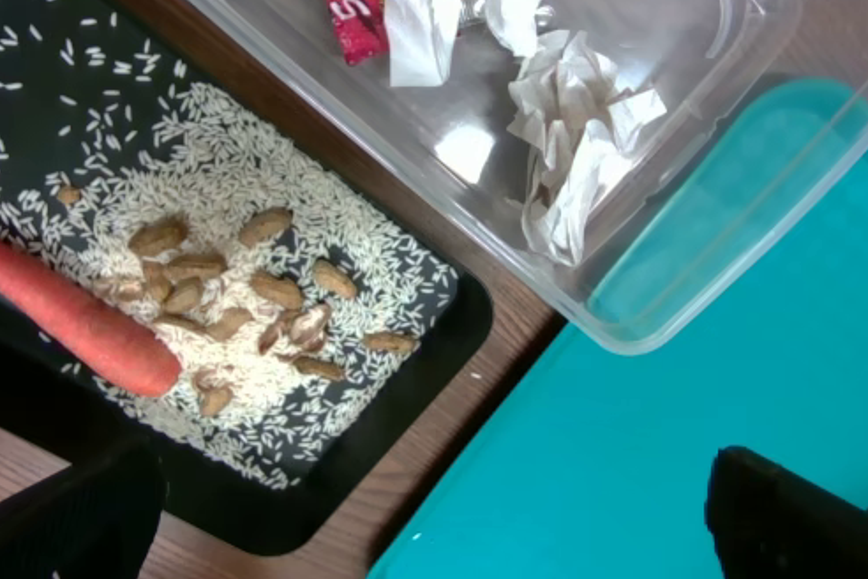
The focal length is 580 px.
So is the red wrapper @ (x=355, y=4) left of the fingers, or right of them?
left

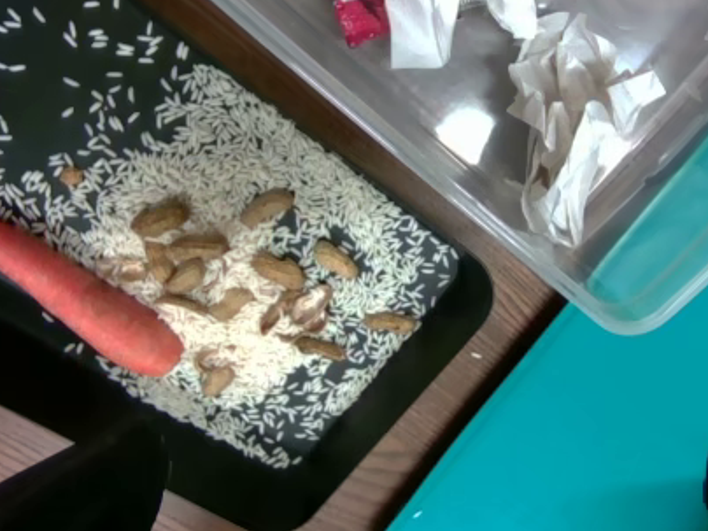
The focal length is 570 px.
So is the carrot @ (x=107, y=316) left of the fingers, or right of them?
left

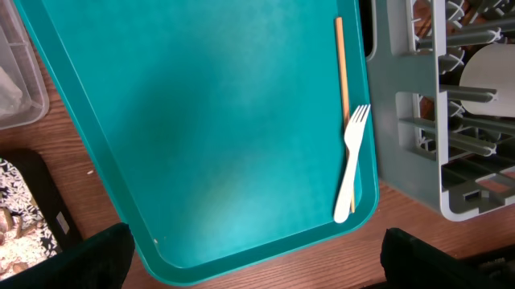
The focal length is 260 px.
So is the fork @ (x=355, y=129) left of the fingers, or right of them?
right

